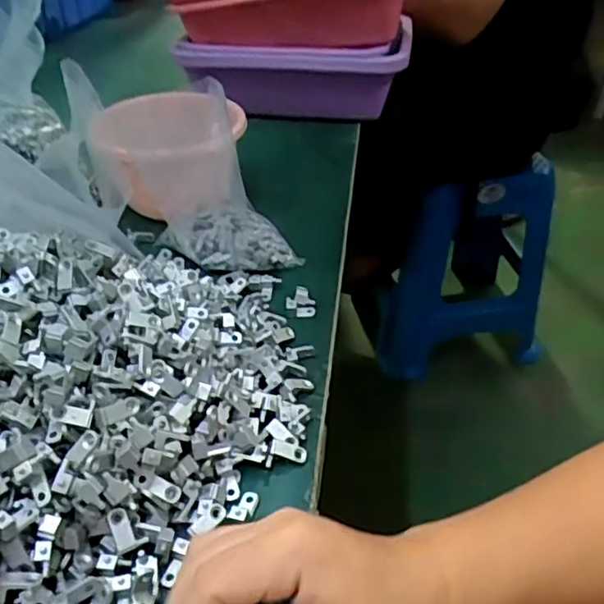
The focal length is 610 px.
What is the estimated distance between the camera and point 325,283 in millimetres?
527

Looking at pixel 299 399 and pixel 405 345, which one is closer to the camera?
pixel 299 399

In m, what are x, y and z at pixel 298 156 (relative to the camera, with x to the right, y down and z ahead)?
(-0.004, -0.169, 0.708)

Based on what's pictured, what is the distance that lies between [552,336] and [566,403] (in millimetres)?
149

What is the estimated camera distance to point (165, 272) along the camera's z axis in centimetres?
49.2

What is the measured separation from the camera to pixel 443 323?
50.21 inches

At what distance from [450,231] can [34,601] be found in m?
1.194

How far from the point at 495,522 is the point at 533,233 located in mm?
1031

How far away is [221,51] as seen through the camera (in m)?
0.678

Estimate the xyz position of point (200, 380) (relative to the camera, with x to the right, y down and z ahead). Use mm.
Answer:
(-63, 49, 377)

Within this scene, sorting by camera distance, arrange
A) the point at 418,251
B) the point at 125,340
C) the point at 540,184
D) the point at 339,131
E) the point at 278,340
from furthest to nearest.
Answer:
the point at 418,251 → the point at 540,184 → the point at 339,131 → the point at 278,340 → the point at 125,340

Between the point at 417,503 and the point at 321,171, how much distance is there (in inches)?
28.43

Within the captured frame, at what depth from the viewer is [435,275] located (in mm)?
1522

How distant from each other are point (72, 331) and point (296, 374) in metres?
0.154

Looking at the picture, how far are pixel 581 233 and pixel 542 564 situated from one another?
157.7 cm

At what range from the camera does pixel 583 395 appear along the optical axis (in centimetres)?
130.0

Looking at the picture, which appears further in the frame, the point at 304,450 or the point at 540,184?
the point at 540,184

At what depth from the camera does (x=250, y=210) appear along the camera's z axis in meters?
0.543

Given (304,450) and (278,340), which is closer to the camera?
(304,450)

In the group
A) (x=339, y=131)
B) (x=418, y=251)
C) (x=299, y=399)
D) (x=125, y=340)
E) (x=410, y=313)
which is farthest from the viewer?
(x=418, y=251)

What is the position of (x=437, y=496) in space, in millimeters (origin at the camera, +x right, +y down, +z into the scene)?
(259, 371, 1160)

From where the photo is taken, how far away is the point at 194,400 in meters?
0.365

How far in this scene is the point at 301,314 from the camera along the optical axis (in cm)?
48.8
